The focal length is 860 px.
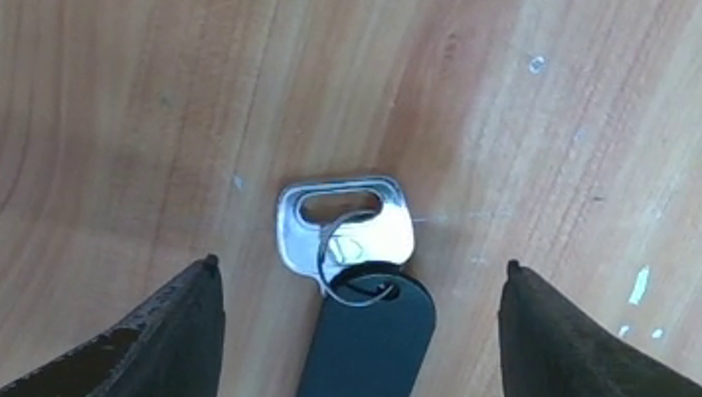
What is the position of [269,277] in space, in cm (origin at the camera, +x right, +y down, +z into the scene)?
(-1.5, 1.5, 16.3)

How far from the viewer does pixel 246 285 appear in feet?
0.535

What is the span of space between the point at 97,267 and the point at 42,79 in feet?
0.120

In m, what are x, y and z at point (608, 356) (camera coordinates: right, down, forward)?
(0.031, 0.019, 0.102)

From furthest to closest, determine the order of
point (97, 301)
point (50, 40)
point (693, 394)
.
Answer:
point (97, 301), point (50, 40), point (693, 394)

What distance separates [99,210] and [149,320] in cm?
4.7

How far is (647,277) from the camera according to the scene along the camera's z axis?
0.172 m

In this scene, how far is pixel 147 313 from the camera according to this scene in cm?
11.7

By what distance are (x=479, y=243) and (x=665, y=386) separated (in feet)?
0.238

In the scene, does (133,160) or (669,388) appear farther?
(133,160)

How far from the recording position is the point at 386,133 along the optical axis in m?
0.152

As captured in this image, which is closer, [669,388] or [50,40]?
[669,388]

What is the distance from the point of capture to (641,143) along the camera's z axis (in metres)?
0.158

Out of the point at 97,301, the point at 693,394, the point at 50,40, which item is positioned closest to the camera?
the point at 693,394

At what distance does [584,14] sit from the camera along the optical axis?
0.145 m

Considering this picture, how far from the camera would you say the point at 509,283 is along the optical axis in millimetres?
138

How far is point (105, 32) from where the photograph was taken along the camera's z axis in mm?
139

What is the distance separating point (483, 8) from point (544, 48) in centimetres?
1.3

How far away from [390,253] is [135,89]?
0.054 m

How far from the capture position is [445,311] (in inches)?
6.71

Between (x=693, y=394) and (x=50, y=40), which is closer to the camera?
(x=693, y=394)

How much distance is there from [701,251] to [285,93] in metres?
0.089

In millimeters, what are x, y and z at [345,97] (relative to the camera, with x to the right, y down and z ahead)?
(-1, -17, 148)
